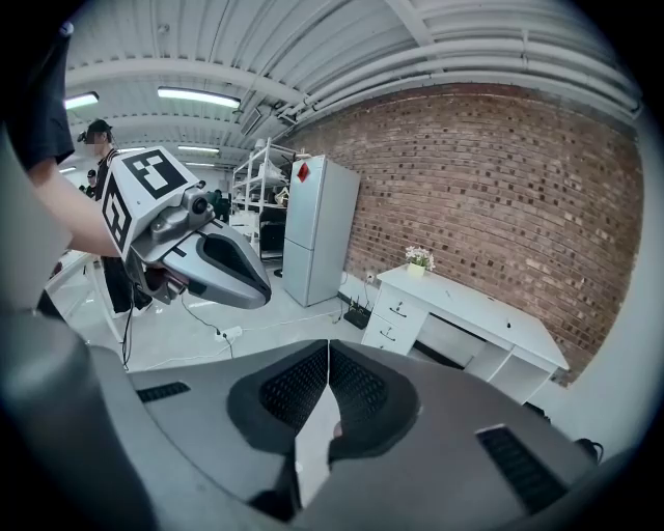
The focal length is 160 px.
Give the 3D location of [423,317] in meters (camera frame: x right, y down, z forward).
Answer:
(0.547, 0.327, 0.815)

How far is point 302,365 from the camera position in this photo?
78 mm

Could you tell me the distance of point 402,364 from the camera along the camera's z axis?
0.066m

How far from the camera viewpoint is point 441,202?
1.132m

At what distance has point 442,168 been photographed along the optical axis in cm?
106.7

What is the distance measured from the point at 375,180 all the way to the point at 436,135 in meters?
0.770

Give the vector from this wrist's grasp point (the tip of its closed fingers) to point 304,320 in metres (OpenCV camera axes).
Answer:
(-0.260, 0.555, 1.449)

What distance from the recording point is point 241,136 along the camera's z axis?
3593mm

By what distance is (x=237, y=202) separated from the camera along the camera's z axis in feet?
11.717

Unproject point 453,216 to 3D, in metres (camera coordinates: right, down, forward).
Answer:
(1.018, -0.379, 1.074)

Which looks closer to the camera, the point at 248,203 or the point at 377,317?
the point at 377,317

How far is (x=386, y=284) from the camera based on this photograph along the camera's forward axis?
96.8cm

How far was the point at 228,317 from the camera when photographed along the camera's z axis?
52.85 inches

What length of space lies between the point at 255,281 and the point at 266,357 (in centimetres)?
9.9

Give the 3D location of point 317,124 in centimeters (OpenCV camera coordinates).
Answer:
(-20.6, -229.9, 213.3)

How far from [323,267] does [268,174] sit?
1.741m

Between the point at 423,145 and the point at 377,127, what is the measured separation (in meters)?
0.645

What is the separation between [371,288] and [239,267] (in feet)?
5.586

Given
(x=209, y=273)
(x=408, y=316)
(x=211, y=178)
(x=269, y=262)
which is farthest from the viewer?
(x=211, y=178)

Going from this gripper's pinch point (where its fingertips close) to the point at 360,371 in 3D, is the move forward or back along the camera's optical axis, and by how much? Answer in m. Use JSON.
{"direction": "back", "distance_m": 0.036}

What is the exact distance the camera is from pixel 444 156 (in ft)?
3.371

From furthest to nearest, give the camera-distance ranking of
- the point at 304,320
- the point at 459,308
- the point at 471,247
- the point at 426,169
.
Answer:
1. the point at 304,320
2. the point at 426,169
3. the point at 471,247
4. the point at 459,308

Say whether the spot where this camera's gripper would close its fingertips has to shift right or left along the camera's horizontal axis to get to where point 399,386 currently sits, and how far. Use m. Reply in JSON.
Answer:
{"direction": "right", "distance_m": 0.035}

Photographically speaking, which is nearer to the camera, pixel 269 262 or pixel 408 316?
pixel 408 316

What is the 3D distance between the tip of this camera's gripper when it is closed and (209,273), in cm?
11.5

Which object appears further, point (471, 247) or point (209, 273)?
point (471, 247)

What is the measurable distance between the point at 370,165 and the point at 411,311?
5.159 ft
